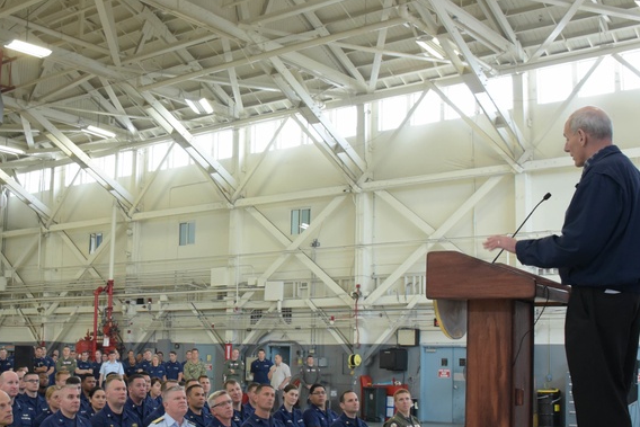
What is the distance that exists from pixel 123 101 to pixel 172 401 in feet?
57.9

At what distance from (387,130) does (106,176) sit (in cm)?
848

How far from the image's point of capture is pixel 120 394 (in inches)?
275

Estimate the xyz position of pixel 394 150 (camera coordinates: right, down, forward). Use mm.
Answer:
(1735, -1475, 19504)

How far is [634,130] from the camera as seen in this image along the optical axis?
16.6 meters

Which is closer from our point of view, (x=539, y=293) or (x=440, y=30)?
(x=539, y=293)

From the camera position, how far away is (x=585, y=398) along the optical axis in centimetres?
289

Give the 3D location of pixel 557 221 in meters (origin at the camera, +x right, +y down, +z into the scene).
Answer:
(4.71, 0.17, 16.84)

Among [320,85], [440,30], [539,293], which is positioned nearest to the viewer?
[539,293]

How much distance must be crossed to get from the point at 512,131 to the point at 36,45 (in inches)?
373

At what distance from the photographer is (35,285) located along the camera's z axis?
25834 millimetres

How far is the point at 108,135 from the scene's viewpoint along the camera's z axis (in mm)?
22289

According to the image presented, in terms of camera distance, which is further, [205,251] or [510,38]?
[205,251]

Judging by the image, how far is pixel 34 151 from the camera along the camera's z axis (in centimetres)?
2306

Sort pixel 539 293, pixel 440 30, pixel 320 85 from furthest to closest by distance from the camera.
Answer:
1. pixel 320 85
2. pixel 440 30
3. pixel 539 293

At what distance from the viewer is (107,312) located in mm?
22327

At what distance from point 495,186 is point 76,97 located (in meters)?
11.2

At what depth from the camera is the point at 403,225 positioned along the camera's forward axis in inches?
750

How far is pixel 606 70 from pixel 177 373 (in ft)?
34.7

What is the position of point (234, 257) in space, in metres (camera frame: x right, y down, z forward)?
(-2.26, 1.16, 21.38)

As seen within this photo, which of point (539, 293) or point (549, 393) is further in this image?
point (549, 393)

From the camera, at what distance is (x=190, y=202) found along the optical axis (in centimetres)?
2277

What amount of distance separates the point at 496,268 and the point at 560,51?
15244 mm
